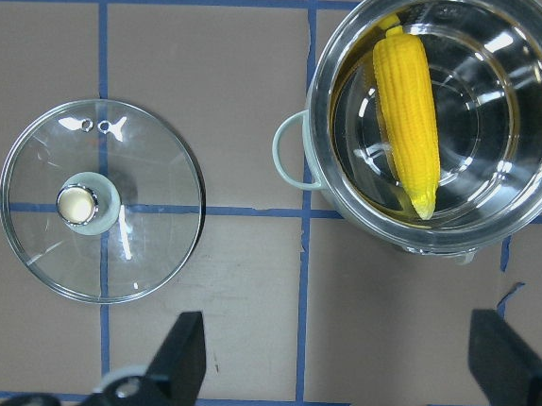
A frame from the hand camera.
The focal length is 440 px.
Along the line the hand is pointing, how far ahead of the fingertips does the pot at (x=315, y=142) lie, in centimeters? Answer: 23.9 centimeters ahead.
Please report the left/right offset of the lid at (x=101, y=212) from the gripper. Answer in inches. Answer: 9.3 inches left, more or less.
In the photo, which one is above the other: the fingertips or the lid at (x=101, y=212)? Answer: In the photo, the lid at (x=101, y=212) is above the fingertips.
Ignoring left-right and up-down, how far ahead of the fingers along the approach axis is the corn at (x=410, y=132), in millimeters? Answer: Around 280 millimeters forward.
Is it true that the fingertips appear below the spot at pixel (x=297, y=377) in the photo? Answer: No.
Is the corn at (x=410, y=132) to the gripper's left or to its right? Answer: My answer: right.
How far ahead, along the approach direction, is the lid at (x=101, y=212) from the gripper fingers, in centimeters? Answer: Around 31.0 centimeters to go.
